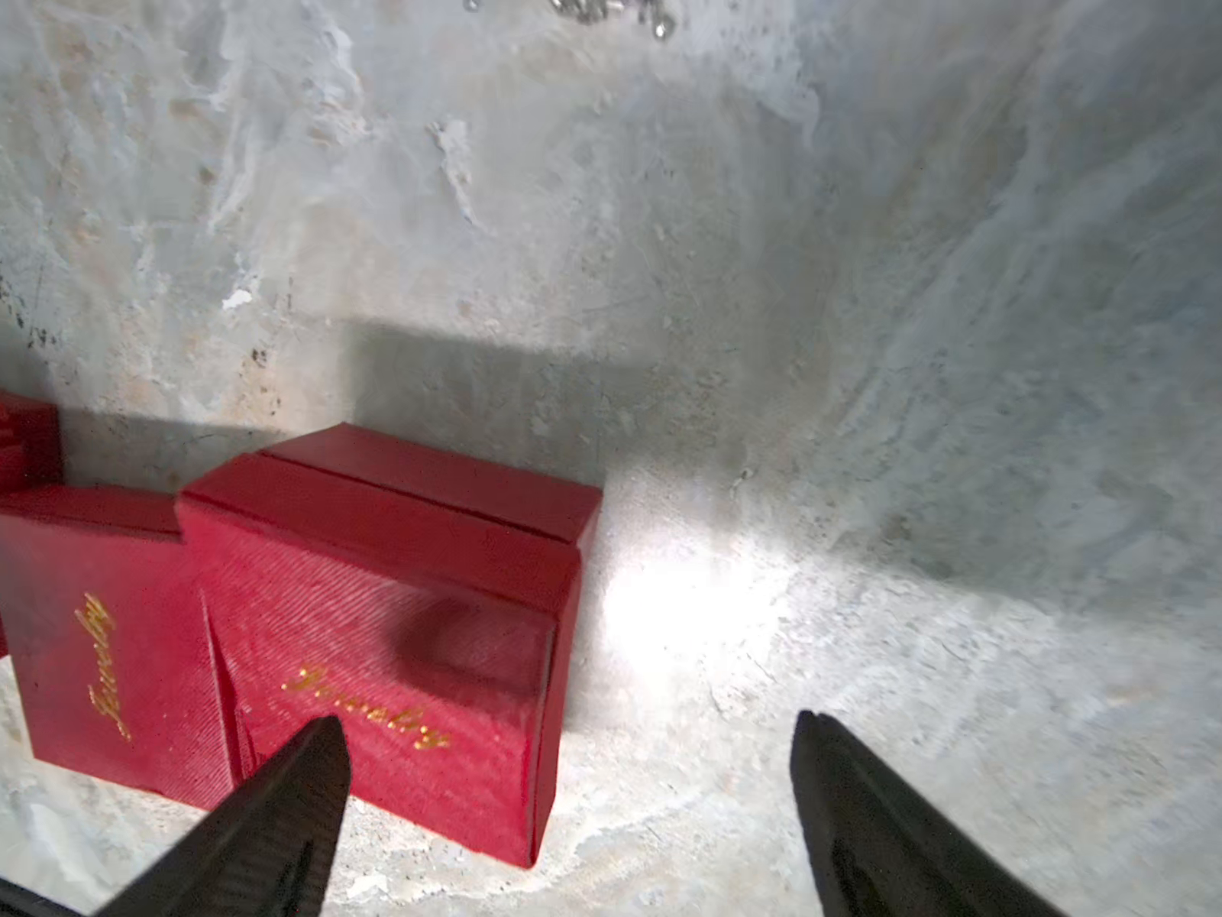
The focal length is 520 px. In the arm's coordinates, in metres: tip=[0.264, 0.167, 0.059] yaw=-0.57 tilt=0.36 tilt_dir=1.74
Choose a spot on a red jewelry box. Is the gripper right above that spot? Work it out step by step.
Red jewelry box: pixel (389, 558)
Going straight down, the gripper lands at: (607, 606)
Error right in the picture ≈ -0.036 m
Error up in the picture ≈ 0.029 m
Picture right, in the arm's axes = (cos(yaw), sin(yaw)) = (cos(-0.57), sin(-0.57)) = (0.842, -0.540)
Picture up, in the arm's axes = (-sin(yaw), cos(yaw)) = (0.540, 0.842)
Move = error right · picture right + error up · picture up = -0.036 · (0.842, -0.540) + 0.029 · (0.540, 0.842) = (-0.015, 0.044) m
Goal = tip + move = (0.264, 0.167) + (-0.015, 0.044) = (0.249, 0.211) m
Distance to move = √((-0.015)² + 0.044²) = 0.046 m
Lined up (within 0.02 m)? 0.046 ≥ 0.02, so no
